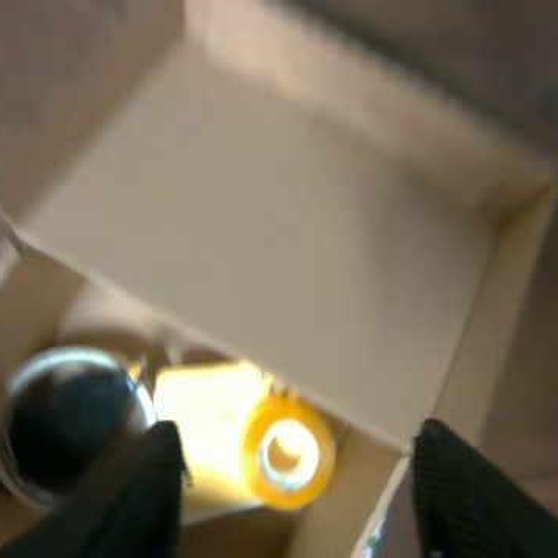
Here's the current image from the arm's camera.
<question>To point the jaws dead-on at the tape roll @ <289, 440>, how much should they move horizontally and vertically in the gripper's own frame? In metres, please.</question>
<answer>left by 0.005, down by 0.124</answer>
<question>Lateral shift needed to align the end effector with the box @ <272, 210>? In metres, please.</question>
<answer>left by 0.012</answer>
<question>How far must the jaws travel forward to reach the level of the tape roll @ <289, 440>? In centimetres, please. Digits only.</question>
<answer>14.0</answer>
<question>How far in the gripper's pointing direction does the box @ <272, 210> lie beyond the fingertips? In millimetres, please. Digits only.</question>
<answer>154</answer>
